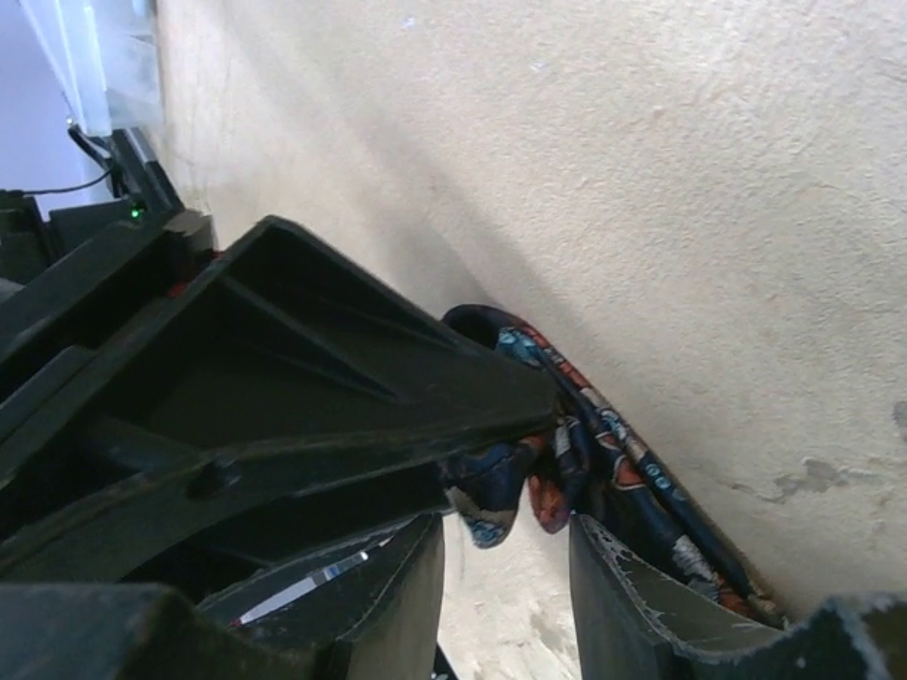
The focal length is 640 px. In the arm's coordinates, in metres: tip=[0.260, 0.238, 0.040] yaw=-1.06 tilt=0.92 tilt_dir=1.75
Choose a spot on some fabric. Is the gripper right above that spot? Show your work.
Fabric: at (589, 470)
Going straight down, the gripper lands at: (579, 475)
Gap right in the picture ≈ 0.002 m
Gap up in the picture ≈ 0.001 m
Picture right, in the arm's axes = (cos(yaw), sin(yaw)) = (cos(-1.06), sin(-1.06)) = (0.489, -0.872)
Picture up, in the arm's axes = (-sin(yaw), cos(yaw)) = (0.872, 0.489)
Move = gap right × picture right + gap up × picture up = 0.002 × (0.489, -0.872) + 0.001 × (0.872, 0.489) = (0.002, -0.001) m
Target = tip + move = (0.260, 0.238) + (0.002, -0.001) = (0.262, 0.237) m
Length of the move = √(0.002² + (-0.001)²) = 0.002 m
Lined up (within 0.02 m)? 0.002 < 0.02, so yes
